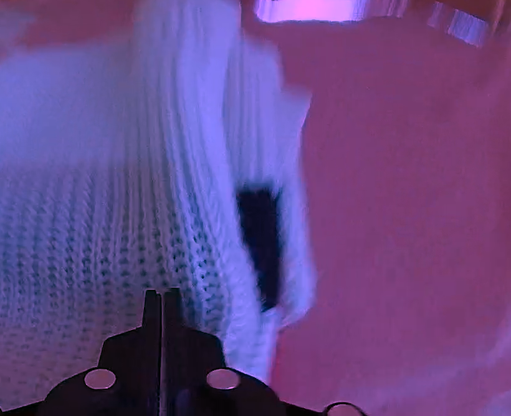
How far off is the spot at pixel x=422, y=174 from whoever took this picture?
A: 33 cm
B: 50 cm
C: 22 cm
C
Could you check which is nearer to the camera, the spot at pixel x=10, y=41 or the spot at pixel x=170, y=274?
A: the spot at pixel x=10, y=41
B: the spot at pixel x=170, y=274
B
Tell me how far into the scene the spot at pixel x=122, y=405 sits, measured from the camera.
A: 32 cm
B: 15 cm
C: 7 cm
C
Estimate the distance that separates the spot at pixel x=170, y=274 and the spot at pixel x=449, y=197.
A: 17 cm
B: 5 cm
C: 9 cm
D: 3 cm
A
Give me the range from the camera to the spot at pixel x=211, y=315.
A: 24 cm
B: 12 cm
B
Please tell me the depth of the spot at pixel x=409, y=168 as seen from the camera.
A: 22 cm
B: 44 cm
A
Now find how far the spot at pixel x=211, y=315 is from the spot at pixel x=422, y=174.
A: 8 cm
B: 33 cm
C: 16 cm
C
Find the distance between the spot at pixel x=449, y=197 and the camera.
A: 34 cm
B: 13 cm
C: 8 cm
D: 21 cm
D
